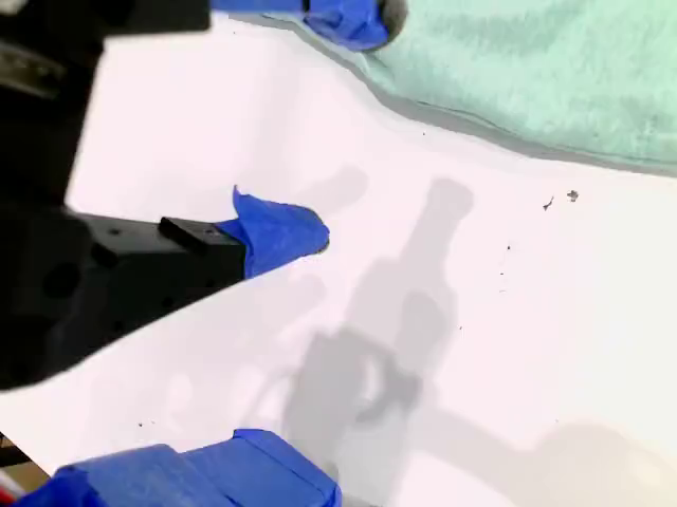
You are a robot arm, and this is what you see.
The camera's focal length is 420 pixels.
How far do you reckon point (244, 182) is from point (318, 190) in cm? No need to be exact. 5 cm.
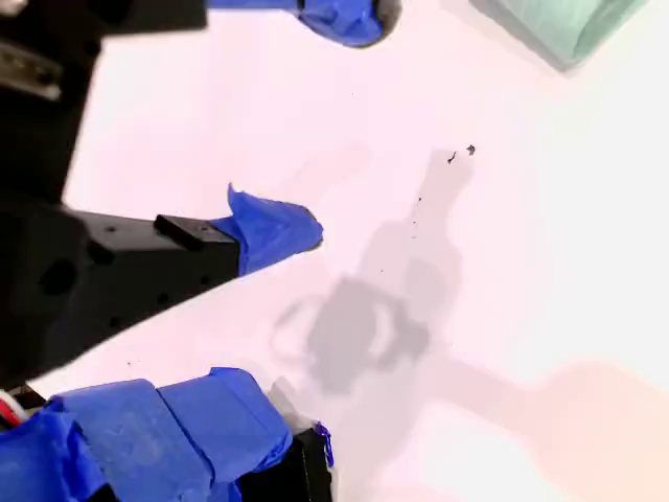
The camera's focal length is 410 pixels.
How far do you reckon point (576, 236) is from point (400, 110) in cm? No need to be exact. 8 cm.
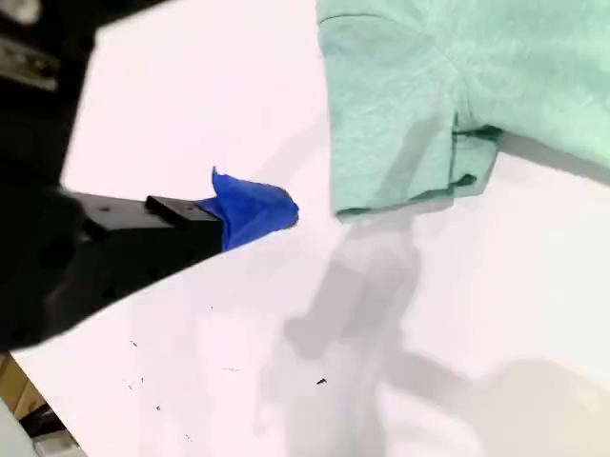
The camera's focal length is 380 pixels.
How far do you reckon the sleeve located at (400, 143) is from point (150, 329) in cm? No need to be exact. 19 cm.
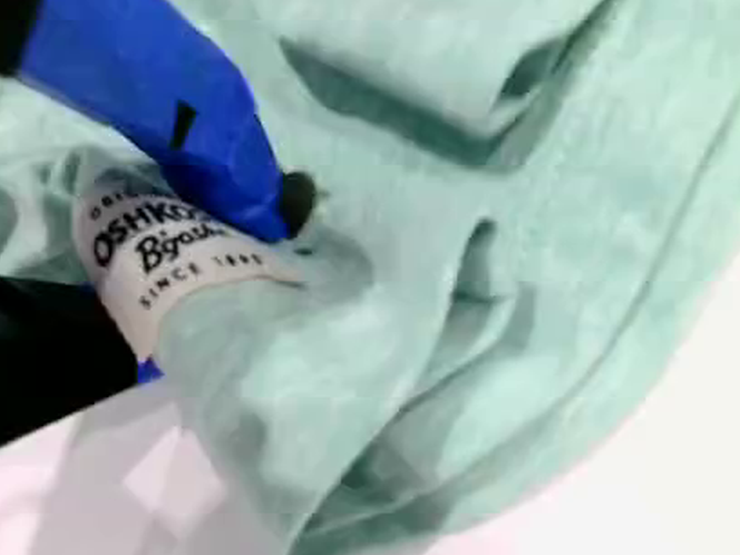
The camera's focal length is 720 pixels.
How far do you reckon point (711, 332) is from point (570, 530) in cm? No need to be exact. 3 cm.
